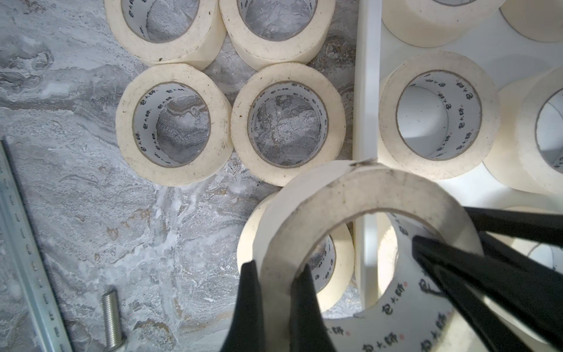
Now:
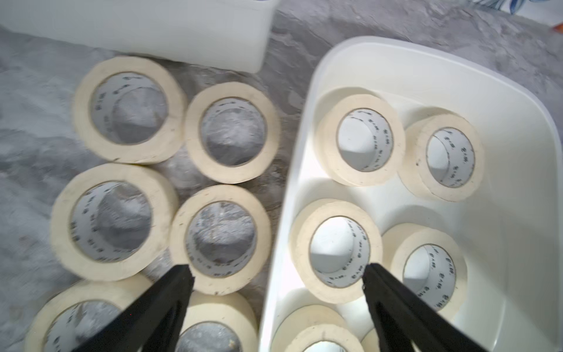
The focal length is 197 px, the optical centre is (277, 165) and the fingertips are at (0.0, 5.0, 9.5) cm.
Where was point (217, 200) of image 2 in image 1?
[273, 83]
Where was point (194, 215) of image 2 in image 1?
[252, 105]
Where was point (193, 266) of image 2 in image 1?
[262, 159]
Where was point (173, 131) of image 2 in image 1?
[210, 14]
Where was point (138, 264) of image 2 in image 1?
[206, 164]
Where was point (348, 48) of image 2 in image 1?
out of view
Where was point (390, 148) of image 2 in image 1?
out of view
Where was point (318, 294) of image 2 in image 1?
[416, 170]
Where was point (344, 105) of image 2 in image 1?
out of view
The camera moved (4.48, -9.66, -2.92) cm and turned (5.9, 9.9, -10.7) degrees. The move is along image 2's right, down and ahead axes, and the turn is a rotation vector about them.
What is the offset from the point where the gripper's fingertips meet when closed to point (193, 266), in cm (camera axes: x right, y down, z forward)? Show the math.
In image 1: (262, 159)
Lens distortion: small, but non-square pixels can throw off triangulation
Depth by eye ≈ 22.1 cm
Right of the camera ≈ -9.4 cm
Down from the camera ≈ 10.6 cm
Offset = (right, down, depth) - fingertips = (-9.4, 10.6, 22.1) - (0.0, 5.0, 9.5) = (-9.4, 5.6, 12.6) cm
Between the fingers? no
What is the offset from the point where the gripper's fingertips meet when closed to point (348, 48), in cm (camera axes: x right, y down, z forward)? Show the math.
In image 1: out of view, so can't triangulate
Depth by eye ≈ 21.0 cm
Right of the camera ≈ 7.6 cm
Down from the camera ≈ -11.6 cm
Offset = (right, down, depth) - fingertips = (7.6, -11.6, 21.0) - (0.0, 5.0, 9.5) = (7.6, -16.6, 11.5) cm
Between the fingers? no
